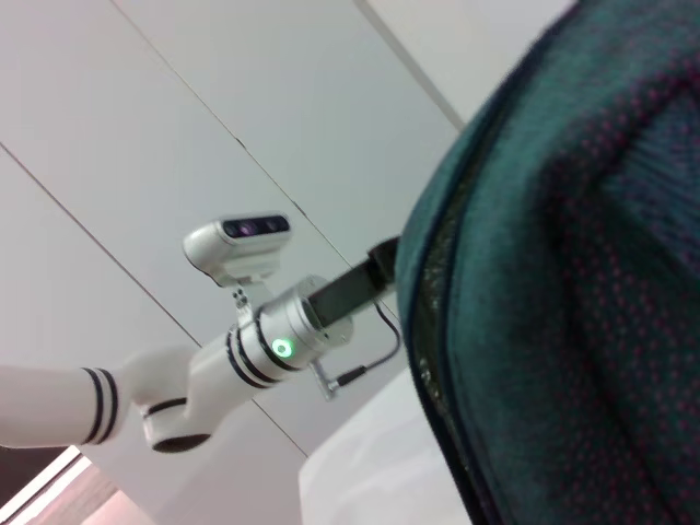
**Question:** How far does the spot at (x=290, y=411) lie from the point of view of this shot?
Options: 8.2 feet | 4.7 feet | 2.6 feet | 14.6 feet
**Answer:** 4.7 feet

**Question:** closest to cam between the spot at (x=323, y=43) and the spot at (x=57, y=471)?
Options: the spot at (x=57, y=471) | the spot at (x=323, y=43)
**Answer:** the spot at (x=323, y=43)

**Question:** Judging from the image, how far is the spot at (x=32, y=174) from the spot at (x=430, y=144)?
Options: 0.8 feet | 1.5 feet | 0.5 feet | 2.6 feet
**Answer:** 2.6 feet

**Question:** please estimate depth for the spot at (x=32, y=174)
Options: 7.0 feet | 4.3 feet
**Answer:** 4.3 feet

